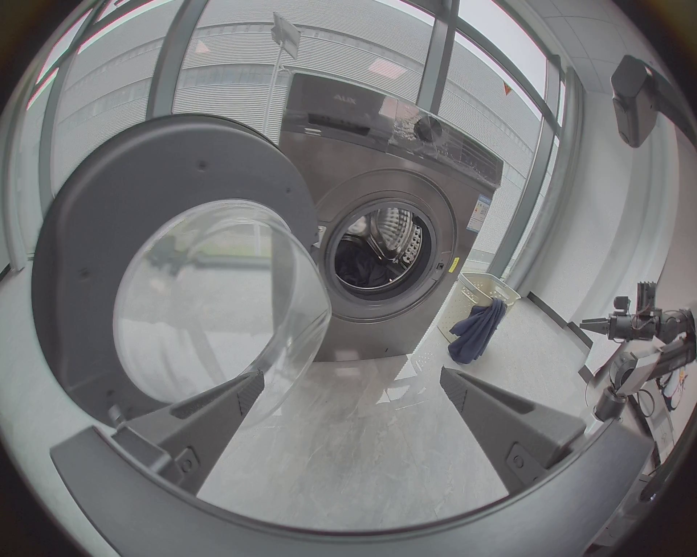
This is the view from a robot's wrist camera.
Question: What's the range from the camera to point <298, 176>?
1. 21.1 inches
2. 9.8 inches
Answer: 2

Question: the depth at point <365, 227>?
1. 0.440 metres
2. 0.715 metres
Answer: 2

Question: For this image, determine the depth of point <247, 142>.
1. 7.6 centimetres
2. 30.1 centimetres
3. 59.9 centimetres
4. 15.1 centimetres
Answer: 4

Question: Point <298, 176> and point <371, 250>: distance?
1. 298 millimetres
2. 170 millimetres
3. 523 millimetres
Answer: 3

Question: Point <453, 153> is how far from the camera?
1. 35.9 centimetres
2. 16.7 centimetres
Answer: 1

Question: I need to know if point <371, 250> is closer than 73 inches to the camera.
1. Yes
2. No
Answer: 1

